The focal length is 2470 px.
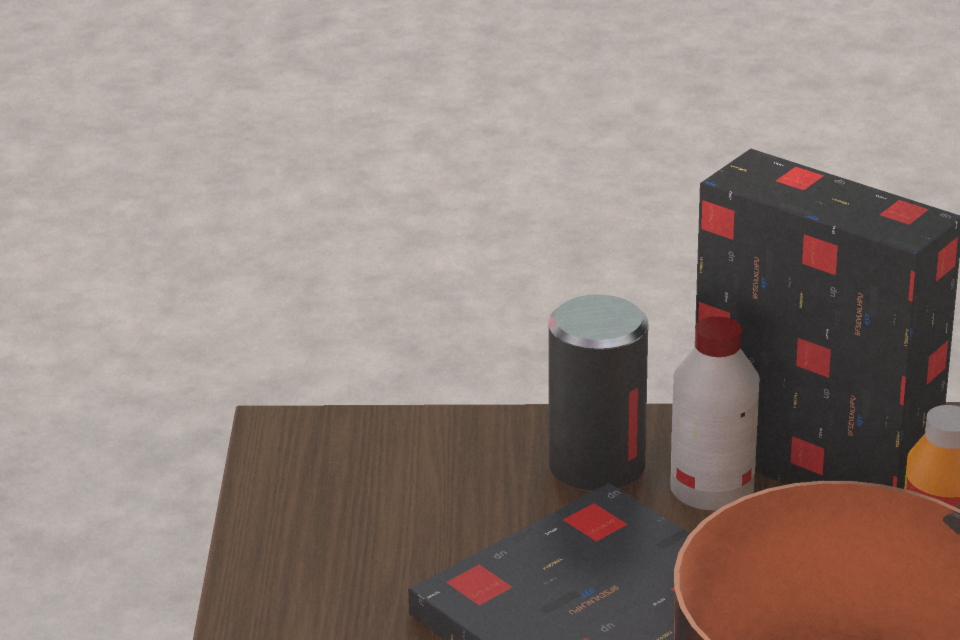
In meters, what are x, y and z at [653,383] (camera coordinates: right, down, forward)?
(0.234, 0.086, 3.336)

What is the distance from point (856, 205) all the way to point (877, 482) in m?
0.186

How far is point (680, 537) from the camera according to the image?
1.589 m

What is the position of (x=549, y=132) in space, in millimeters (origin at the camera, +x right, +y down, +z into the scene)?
(112, -302, 3978)

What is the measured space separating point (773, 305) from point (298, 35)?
2.791m

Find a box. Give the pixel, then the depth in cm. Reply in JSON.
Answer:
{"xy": [830, 313], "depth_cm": 158.5}

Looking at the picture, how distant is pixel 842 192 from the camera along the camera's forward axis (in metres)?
1.592

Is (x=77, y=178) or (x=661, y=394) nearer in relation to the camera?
(x=661, y=394)

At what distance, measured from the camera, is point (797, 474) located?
5.457 ft

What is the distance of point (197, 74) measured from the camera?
13.733ft

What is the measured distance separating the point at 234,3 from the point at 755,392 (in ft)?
9.675

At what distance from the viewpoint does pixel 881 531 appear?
1486mm

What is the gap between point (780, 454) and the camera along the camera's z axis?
1665mm

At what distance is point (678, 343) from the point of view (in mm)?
3422

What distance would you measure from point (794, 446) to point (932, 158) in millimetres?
2305

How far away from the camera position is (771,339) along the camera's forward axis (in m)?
1.626

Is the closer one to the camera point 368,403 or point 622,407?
point 622,407

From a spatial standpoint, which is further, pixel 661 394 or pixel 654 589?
pixel 661 394
